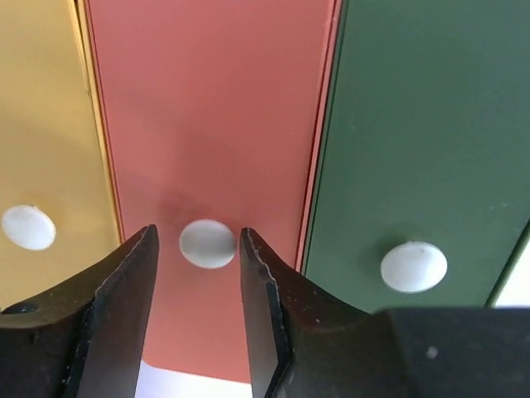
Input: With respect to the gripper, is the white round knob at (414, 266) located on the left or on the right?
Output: Aligning the TCP with the white round knob at (414, 266) requires a shift to the right.
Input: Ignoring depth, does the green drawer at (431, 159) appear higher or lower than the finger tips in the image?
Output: The green drawer at (431, 159) is higher in the image.
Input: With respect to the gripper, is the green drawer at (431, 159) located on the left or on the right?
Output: Aligning the TCP with the green drawer at (431, 159) requires a shift to the right.
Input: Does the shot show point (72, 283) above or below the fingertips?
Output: Point (72, 283) appears below the fingertips in the shot.
